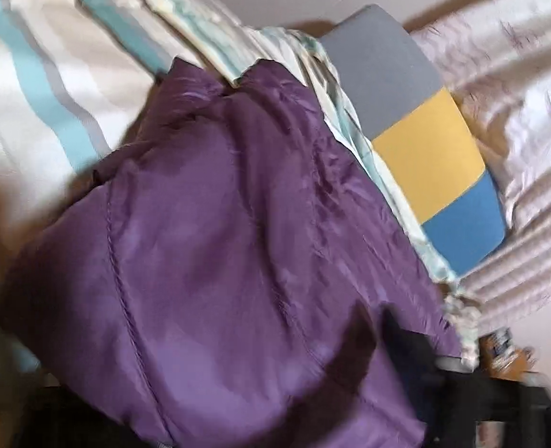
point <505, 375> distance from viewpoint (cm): 144.4
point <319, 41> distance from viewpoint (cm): 82.6
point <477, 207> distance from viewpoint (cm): 100.5
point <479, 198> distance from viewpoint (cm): 99.0
